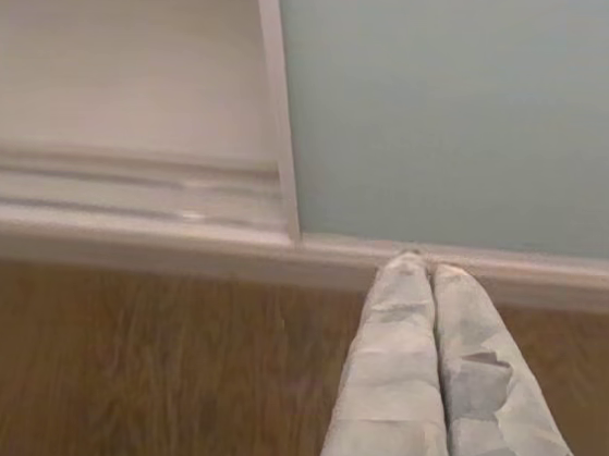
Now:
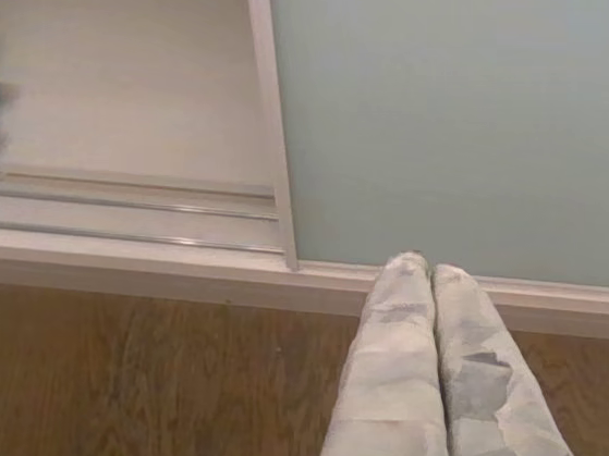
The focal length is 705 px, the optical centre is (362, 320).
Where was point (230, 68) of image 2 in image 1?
[234, 48]
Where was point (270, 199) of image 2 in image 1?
[275, 176]
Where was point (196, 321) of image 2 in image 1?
[201, 296]
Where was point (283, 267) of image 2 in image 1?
[287, 241]
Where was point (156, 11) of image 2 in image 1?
out of view
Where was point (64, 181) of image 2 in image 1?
[71, 157]
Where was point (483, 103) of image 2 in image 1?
[483, 71]
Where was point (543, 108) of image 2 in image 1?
[541, 75]
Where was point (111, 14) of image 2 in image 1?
out of view
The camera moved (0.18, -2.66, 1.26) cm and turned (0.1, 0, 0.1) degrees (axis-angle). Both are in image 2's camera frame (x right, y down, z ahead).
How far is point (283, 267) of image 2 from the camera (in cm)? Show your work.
Match in image 1: (287, 241)
Lens distortion: small
With the camera's turn undone = (287, 241) rotated by (-0.1, 0, -0.1) degrees = (287, 242)
Disparity in y = 242 - 267 = -25 px
Pixels from centre = 242 - 320 = -78 px
Depth = (focal length * move down - pixels from centre * move ahead) / disparity = (705 * (-2.66) - (-78) * 1.26) / (-25) = (-1875.3 - (-98.28)) / (-25) = -1777.02 / (-25) = 71.1 cm
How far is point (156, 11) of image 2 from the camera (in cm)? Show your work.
Match in image 1: out of view, so can't triangulate
Depth by eye ~ 83.9 cm
